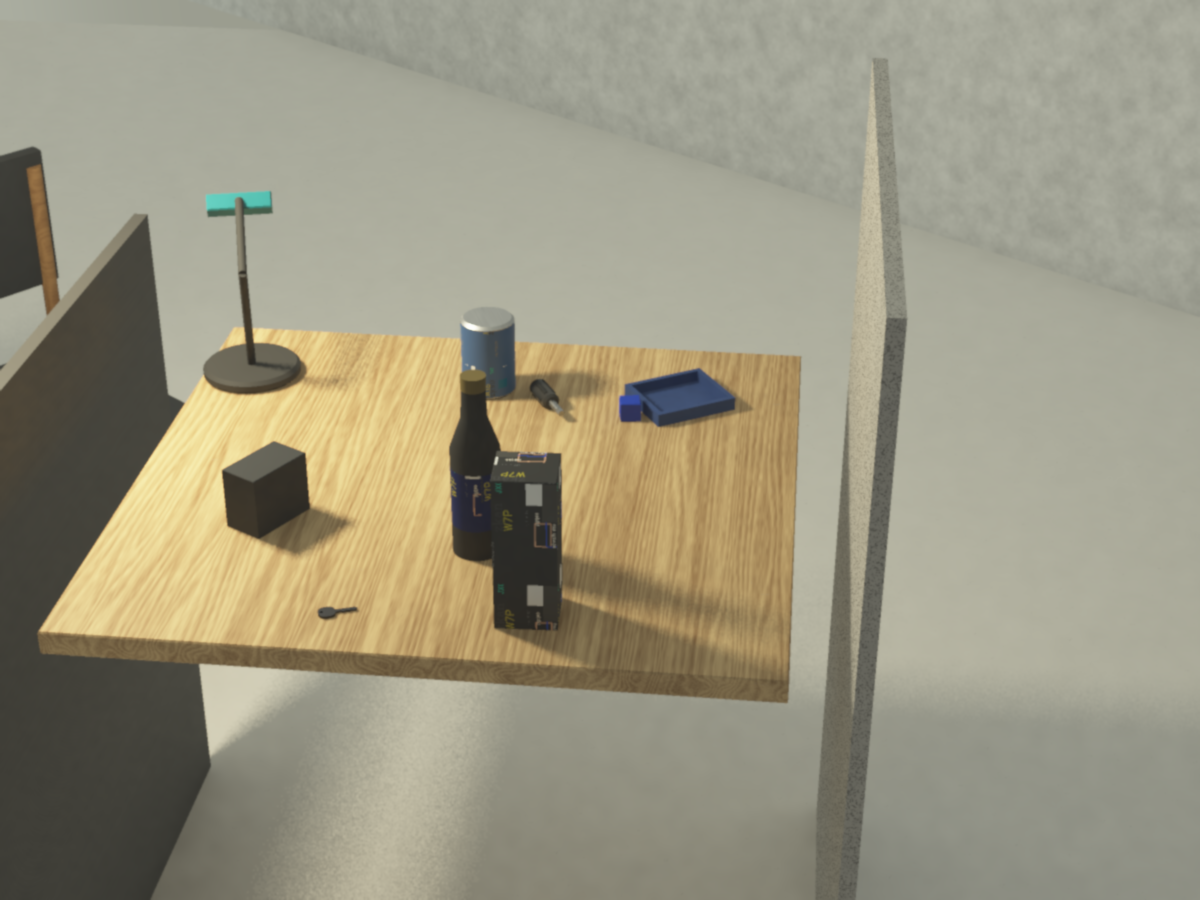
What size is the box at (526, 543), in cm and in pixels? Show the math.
Actual size ≈ 20.2 cm
Edge pixels: (526, 452), (526, 629)
Apparent size = 629 - 452 = 177 px
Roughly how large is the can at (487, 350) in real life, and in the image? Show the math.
Actual size ≈ 12.5 cm
Edge pixels: (487, 307), (489, 399)
Apparent size = sqrt((489 - 487)^2 + (399 - 307)^2) = 92 px
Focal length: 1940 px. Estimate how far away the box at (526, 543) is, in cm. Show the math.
Distance = focal length * actual size / apparent size = 1940 * 20.2 / 177 = 221.4 cm
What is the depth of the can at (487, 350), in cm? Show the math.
Distance = focal length * actual size / apparent size = 1940 * 12.5 / 92 = 263.6 cm
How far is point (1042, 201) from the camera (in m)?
5.083
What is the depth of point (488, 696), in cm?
345.6
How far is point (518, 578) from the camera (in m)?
2.133
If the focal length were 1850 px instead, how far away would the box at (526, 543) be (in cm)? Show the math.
Distance = focal length * actual size / apparent size = 1850 * 20.2 / 177 = 211.1 cm
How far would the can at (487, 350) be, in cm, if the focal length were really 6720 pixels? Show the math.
Distance = focal length * actual size / apparent size = 6720 * 12.5 / 92 = 913.0 cm
